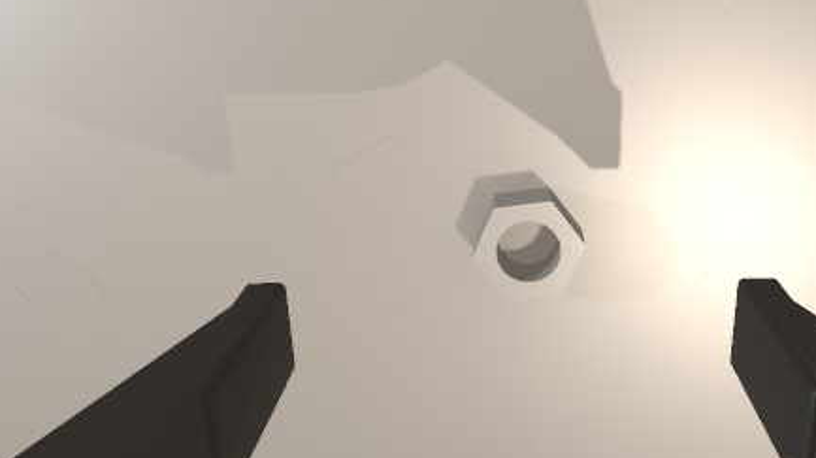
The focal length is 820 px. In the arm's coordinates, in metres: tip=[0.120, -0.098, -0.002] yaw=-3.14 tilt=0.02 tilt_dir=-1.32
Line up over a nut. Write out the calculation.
Nut: at (534, 274)
Going straight down, the gripper lands at: (512, 217)
Gap right in the image ≈ 0.006 m
Gap up in the image ≈ -0.013 m
Image right, in the arm's axes = (cos(yaw), sin(yaw)) = (cos(-3.14), sin(-3.14)) = (-1.000, -0.002)
Image up, in the arm's axes = (-sin(yaw), cos(yaw)) = (0.002, -1.000)
Move = gap right * image right + gap up * image up = 0.006 * (-1.000, -0.002) + (-0.013) * (0.002, -1.000) = (-0.006, 0.013) m
New position = tip + move = (0.120, -0.098) + (-0.006, 0.013) = (0.114, -0.085) m
Length of the move = sqrt((-0.006)^2 + 0.013^2) = 0.014 m
Lined up already (within 0.02 m)? 0.014 < 0.02, so yes
